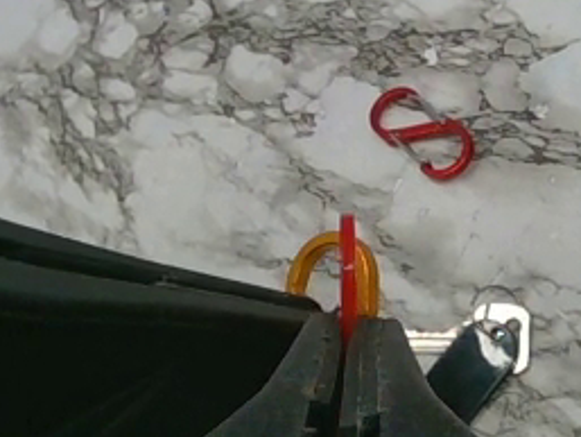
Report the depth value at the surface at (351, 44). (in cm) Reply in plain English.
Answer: Approximately 37.4 centimeters.
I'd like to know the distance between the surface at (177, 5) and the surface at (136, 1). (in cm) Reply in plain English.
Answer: About 2.7 centimeters apart.
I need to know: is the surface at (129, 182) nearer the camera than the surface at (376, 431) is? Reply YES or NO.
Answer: NO
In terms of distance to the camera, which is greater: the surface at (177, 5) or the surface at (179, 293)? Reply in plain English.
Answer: The surface at (177, 5) is further away.
